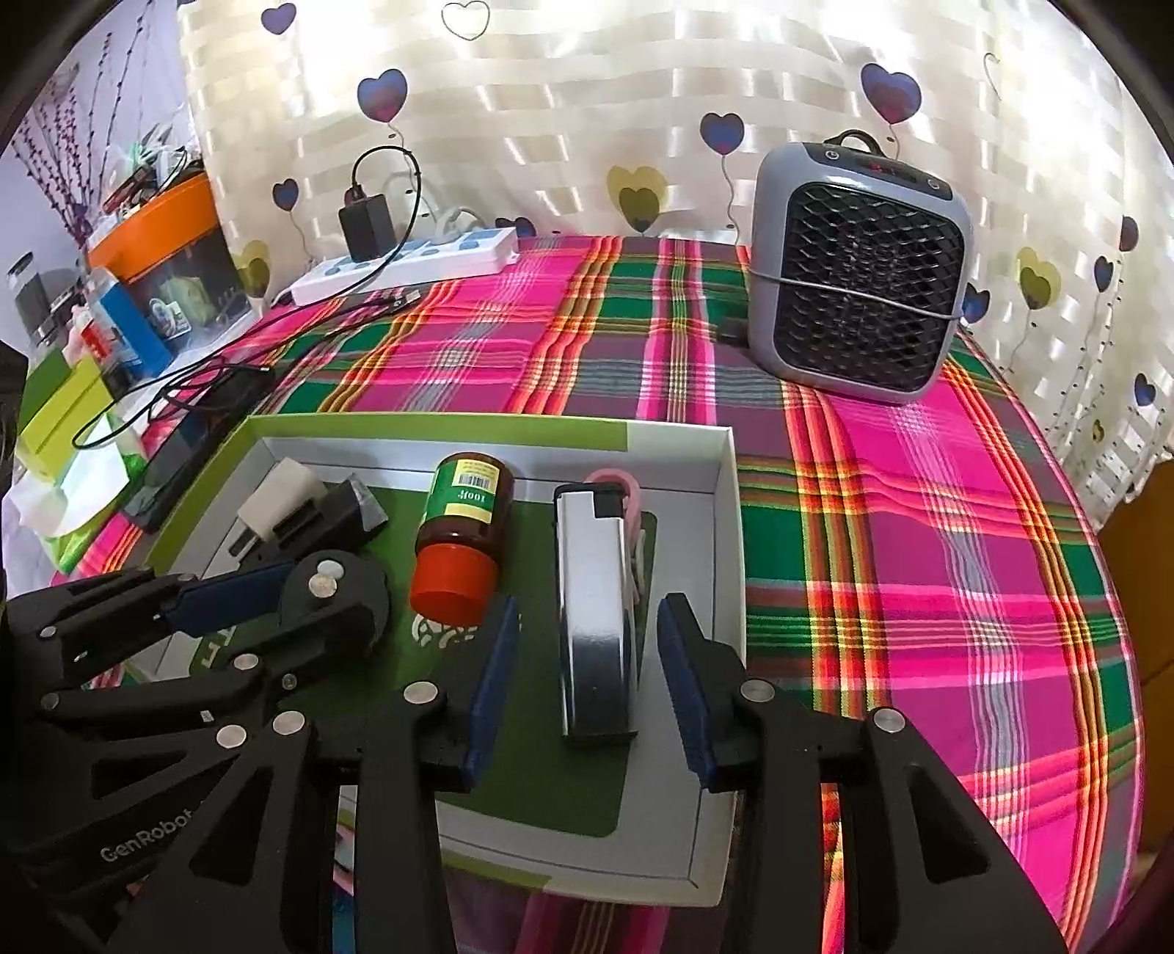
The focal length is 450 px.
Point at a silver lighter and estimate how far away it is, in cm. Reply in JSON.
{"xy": [593, 571], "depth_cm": 12.9}
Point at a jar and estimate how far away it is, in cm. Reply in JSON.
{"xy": [467, 511], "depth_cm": 14.1}
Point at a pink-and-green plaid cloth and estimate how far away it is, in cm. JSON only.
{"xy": [927, 568], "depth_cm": 14.3}
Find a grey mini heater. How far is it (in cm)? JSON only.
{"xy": [862, 243], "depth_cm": 15.2}
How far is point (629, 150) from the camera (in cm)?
34.1
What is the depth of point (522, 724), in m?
0.123
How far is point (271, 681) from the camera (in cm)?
8.4
